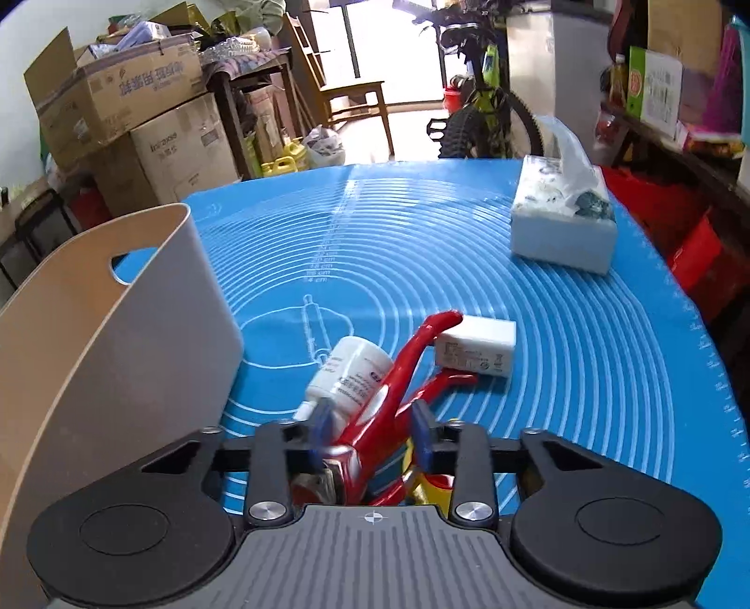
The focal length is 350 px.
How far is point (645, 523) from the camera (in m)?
0.042
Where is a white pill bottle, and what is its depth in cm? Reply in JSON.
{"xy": [352, 370], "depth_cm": 18.2}
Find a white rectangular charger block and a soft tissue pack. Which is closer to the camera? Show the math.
White rectangular charger block: pixel (476, 347), depth ~ 18.9 cm
Soft tissue pack: pixel (563, 225), depth ~ 23.8 cm
Depths: 18.9 < 23.8
Closer to the camera: white rectangular charger block
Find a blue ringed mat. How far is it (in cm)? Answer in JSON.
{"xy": [422, 244], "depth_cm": 31.4}
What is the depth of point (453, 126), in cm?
52.0
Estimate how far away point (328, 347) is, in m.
0.244
